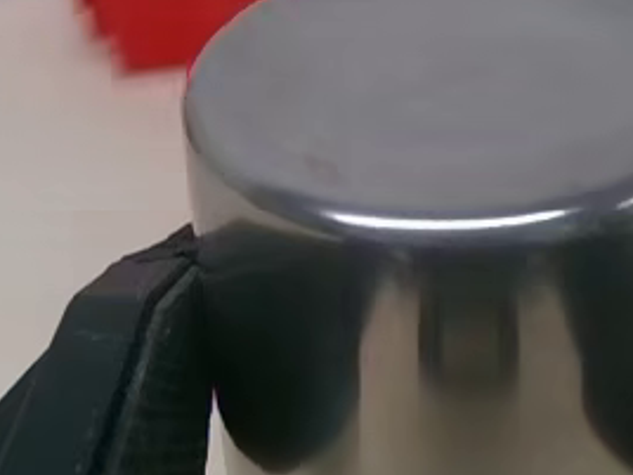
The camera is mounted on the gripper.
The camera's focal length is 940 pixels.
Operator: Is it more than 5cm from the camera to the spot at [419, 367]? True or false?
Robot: True
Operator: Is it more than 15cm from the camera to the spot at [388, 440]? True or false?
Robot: False
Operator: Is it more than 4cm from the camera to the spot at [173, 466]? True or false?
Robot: True
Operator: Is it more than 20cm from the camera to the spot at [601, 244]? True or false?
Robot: False
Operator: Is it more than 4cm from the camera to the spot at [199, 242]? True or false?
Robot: True
